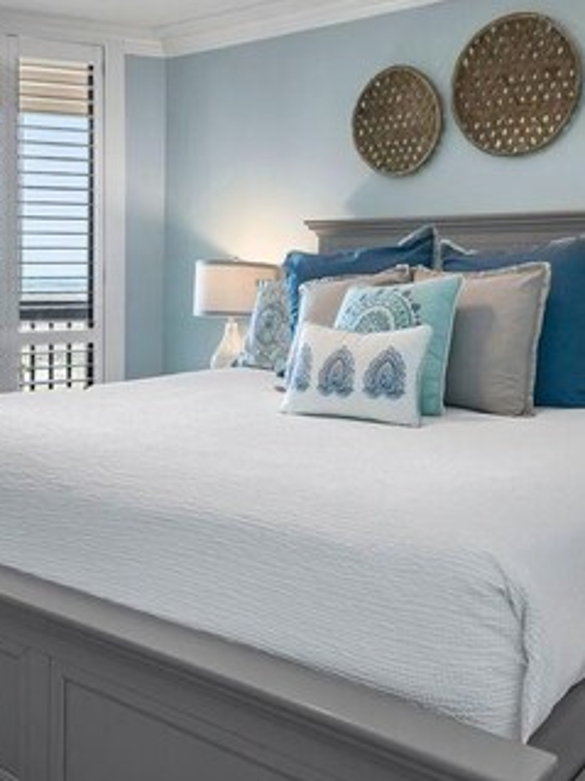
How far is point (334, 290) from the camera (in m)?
2.951
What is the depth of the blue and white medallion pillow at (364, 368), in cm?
238.3
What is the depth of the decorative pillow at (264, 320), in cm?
353.5
